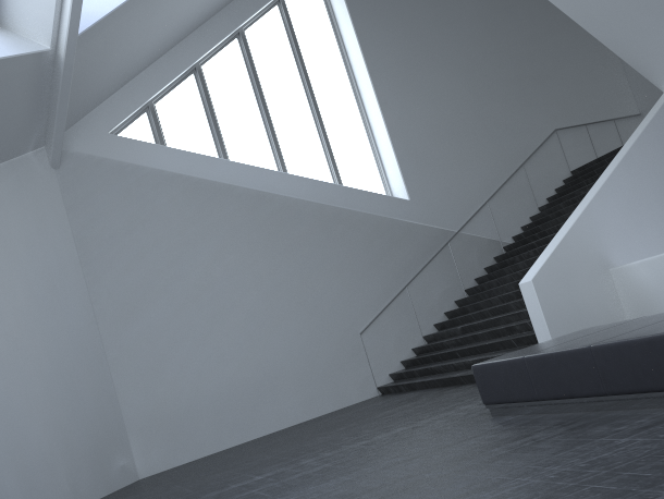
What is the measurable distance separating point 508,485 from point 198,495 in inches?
225

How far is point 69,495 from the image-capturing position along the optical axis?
14.0 metres

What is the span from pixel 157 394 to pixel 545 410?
9119 mm

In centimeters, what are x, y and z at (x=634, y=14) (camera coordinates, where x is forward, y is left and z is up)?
(1499, -463, 361)

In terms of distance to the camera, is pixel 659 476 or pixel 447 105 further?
pixel 447 105

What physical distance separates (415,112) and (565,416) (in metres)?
13.8

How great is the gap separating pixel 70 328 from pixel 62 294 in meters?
0.58

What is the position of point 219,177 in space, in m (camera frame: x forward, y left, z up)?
(18.55, 2.18, 1.40)

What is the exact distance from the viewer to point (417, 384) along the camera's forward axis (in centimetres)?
1735

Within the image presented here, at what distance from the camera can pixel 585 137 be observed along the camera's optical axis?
24597 millimetres

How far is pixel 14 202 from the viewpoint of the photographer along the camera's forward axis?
1512 cm

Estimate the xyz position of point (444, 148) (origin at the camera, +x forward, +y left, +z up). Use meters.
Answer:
(21.92, -2.54, 2.28)

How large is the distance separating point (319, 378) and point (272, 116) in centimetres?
566

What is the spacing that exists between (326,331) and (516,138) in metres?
7.54

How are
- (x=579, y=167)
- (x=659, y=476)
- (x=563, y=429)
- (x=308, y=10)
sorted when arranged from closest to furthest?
(x=659, y=476) < (x=563, y=429) < (x=308, y=10) < (x=579, y=167)

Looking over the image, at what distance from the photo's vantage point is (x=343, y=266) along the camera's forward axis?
64.4ft

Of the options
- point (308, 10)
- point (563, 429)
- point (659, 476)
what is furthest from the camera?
point (308, 10)

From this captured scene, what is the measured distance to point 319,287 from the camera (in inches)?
755

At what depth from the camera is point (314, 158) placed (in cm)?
2065

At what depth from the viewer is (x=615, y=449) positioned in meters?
6.54

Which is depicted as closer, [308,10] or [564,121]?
[308,10]

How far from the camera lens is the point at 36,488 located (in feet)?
43.6

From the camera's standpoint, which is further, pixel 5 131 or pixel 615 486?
pixel 5 131
